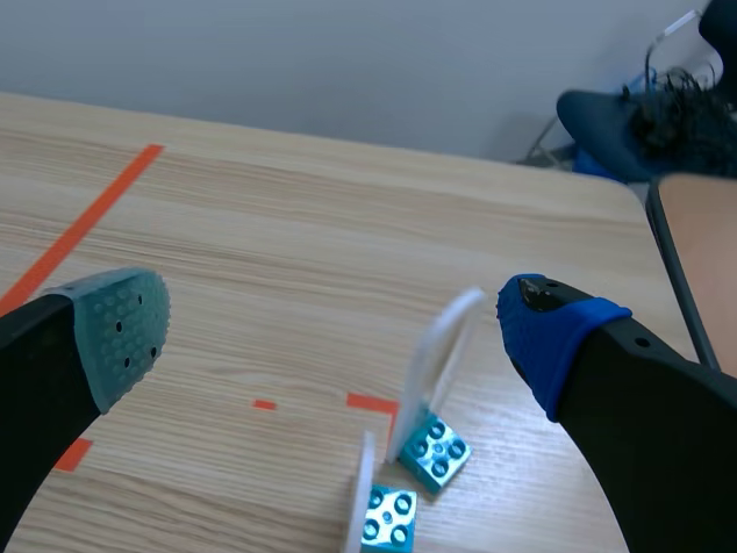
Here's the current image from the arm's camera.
In three-dimensional space, how far apart are the surface at 180,475 and the surface at 424,212 in mm? Answer in JSON.
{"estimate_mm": 302}

The surface at 310,186 is how far from the camera in mm? Answer in JSON.
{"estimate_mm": 463}

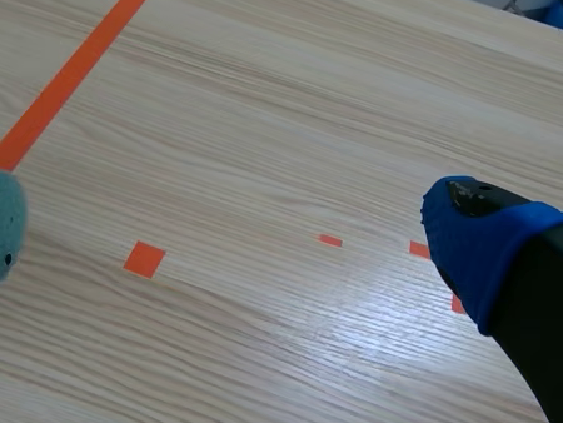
In three-dimensional space, how far apart are the surface at 315,154 and the surface at 78,295 in mm? Answer in JSON.
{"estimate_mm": 187}

The surface at 69,125 is how far from the camera in mm? Answer in JSON.
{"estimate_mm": 334}

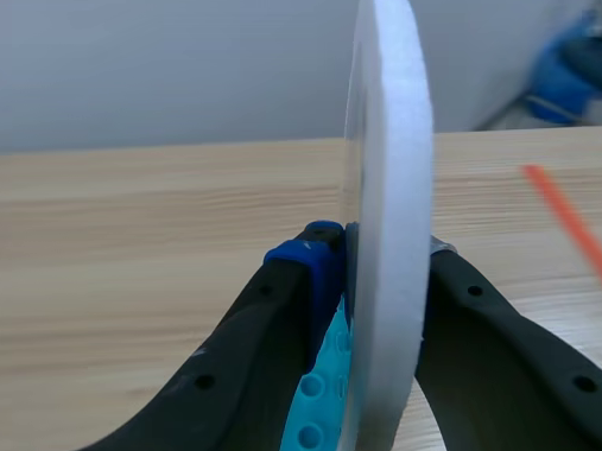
In three-dimensional space, how far apart are the surface at 556,202 and the surface at 532,226 in mm? Answer in JSON.
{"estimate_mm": 46}

The surface at 127,338 is how far from the camera in mm? Answer in JSON.
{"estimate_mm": 298}

